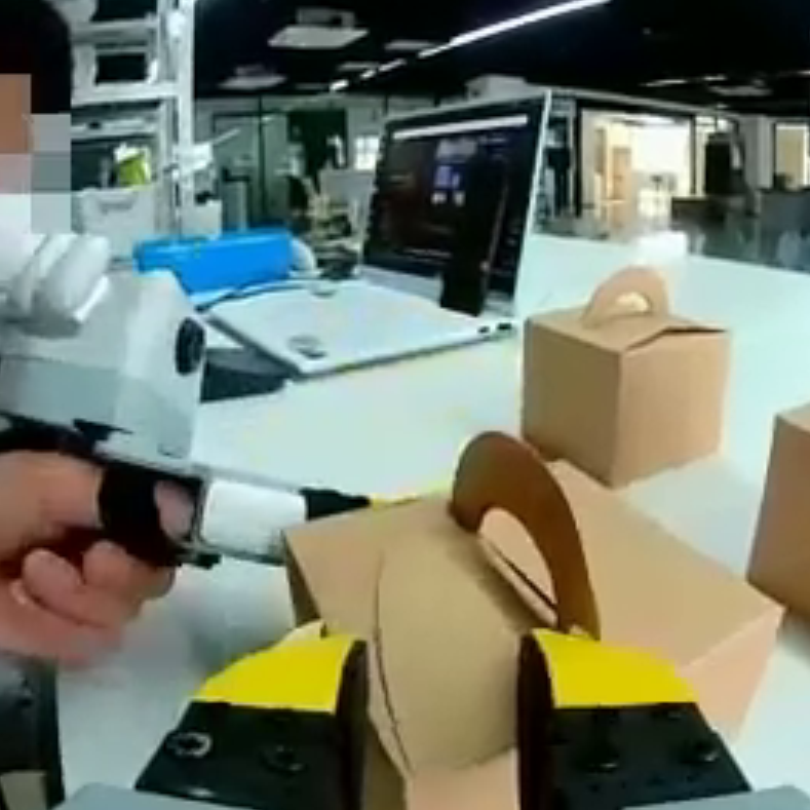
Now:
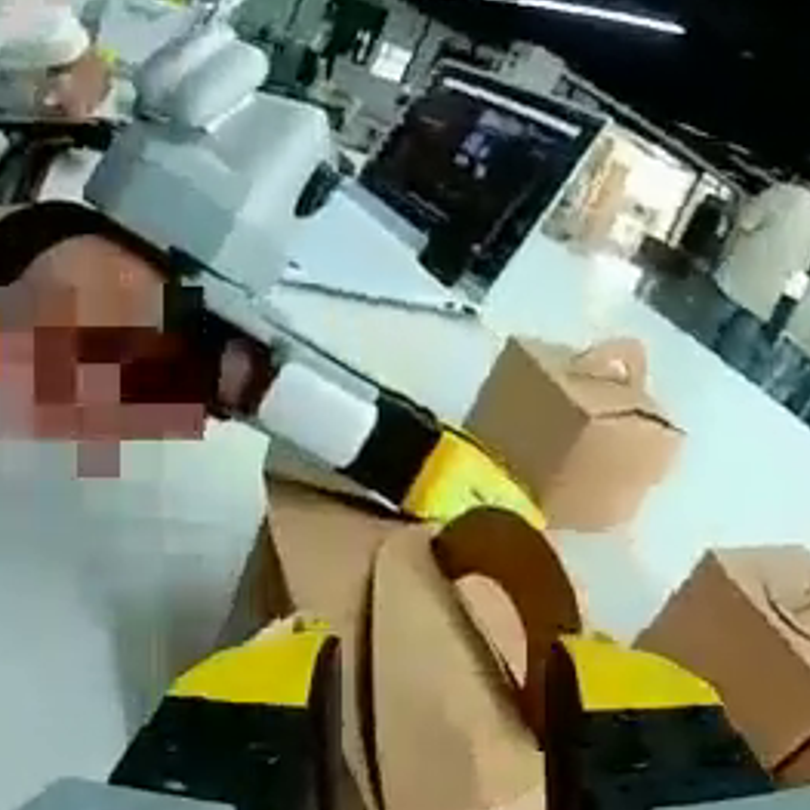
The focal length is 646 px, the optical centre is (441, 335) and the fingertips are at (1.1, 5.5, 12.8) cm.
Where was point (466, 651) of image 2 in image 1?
[496, 605]
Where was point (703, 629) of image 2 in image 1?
[804, 495]
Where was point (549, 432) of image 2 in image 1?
[596, 392]
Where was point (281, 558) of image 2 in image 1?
[305, 573]
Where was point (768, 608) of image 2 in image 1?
out of view
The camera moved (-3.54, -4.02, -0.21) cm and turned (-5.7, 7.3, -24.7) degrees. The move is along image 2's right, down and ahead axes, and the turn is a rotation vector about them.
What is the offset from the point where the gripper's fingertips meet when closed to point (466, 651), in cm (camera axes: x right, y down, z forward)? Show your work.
Match in image 1: (496, 605)
Lens distortion: too large to triangulate
Depth by eye ≈ 14.6 cm
Right of the camera ≈ 0.6 cm
Down from the camera ≈ 7.8 cm
From the fingertips = (right, down, depth) - fingertips = (0.6, 7.8, 14.6) - (1.1, 5.5, 12.8) = (-0.5, 2.3, 1.8) cm
Between the fingers? no
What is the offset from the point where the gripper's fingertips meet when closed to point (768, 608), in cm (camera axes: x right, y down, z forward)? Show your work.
Match in image 1: out of view, so can't triangulate
Depth by eye ≈ 23.4 cm
Right of the camera ≈ 14.0 cm
Down from the camera ≈ 11.7 cm
From the fingertips = (right, down, depth) - fingertips = (14.0, 11.7, 23.4) - (1.1, 5.5, 12.8) = (12.9, 6.2, 10.6) cm
Between the fingers? no
